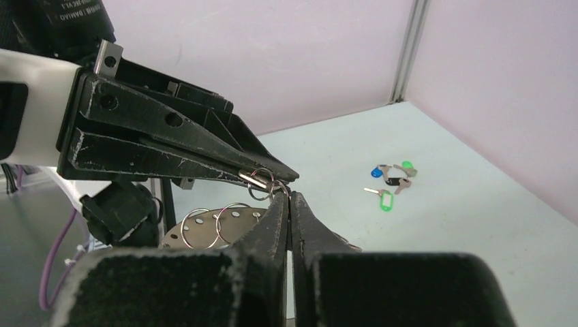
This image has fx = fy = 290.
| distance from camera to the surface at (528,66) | 56.2 centimeters. |
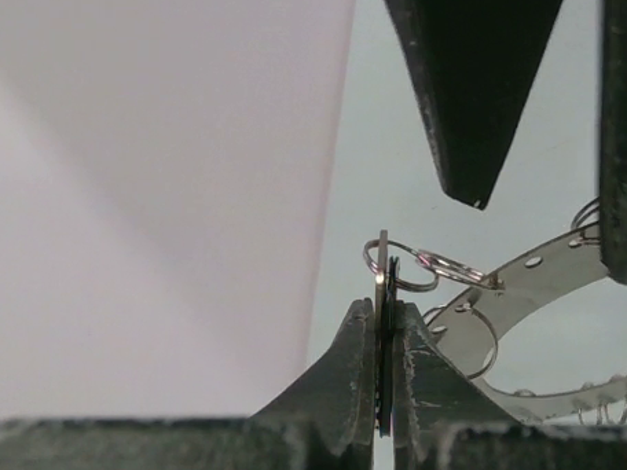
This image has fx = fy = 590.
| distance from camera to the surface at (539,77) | 48.6 centimeters. |
